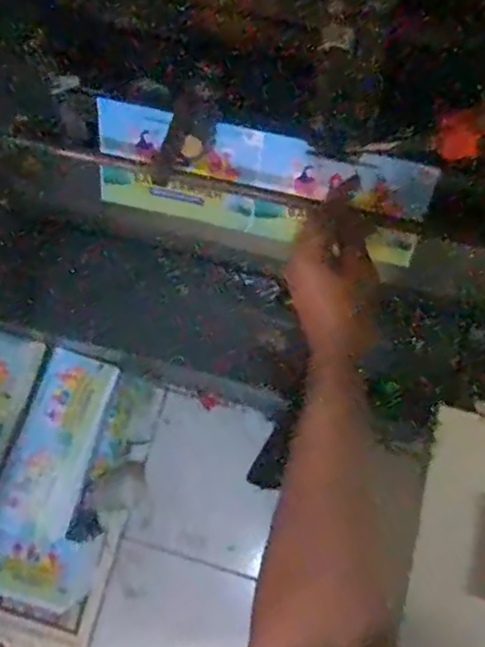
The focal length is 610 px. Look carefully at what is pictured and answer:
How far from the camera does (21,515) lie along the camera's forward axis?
1.12 meters

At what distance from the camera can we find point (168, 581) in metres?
1.37

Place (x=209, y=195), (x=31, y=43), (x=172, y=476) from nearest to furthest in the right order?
(x=31, y=43) < (x=209, y=195) < (x=172, y=476)

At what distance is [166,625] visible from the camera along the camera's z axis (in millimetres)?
1351

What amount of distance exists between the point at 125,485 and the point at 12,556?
260mm

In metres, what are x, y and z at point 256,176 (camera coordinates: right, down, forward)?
(0.013, -0.139, 0.556)

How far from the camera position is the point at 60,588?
3.763 feet

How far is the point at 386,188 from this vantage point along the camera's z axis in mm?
531

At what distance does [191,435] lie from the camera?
1.32 metres

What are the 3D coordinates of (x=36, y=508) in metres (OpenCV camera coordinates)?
(-0.358, 0.315, 1.124)

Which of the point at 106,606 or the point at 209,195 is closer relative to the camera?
the point at 209,195

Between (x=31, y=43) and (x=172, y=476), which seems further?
(x=172, y=476)

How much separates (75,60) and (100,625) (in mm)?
1140

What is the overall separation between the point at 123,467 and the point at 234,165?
3.052ft

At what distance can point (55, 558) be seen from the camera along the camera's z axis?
45.11 inches

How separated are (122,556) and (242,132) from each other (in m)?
1.06

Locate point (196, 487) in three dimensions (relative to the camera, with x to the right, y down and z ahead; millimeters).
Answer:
(-92, 326, 1299)

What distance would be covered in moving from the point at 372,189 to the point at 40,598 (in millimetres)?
1008

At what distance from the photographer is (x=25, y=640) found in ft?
4.23

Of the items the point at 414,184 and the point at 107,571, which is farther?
the point at 107,571

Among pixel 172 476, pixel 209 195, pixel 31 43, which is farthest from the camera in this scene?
pixel 172 476

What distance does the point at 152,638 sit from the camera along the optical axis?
4.378ft

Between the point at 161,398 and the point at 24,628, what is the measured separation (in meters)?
0.51
